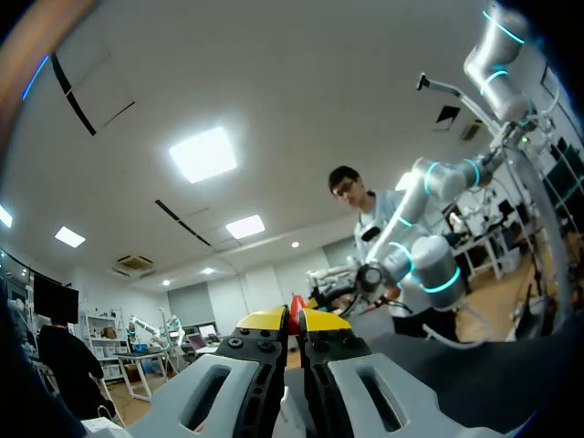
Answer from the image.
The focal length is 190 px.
Who's closer to the camera, the surface at (274, 161) or the surface at (349, 221)?
Answer:
the surface at (274, 161)
What's the depth to the surface at (258, 200)? A rough figure will do.
Answer:
287 centimetres
Which object lies further away from the lens, the surface at (339, 211) or the surface at (400, 339)?
Answer:
the surface at (339, 211)
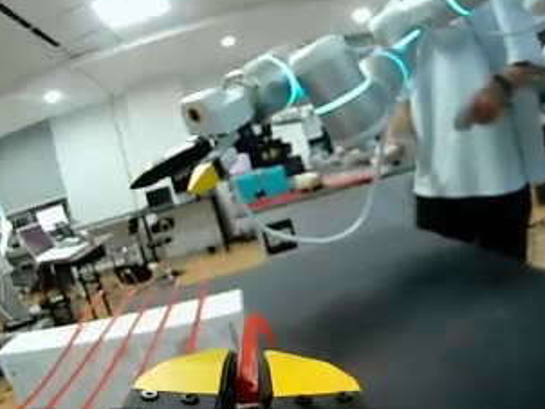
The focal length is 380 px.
Who's closer to the camera, the surface at (264, 193) or the surface at (56, 85)?
Answer:
the surface at (264, 193)
What's the depth to the surface at (183, 251)? A rough figure will do.
Answer:
514 centimetres
Which object lies further away from the lens, the surface at (80, 78) or the surface at (163, 83)?
Answer:
the surface at (163, 83)
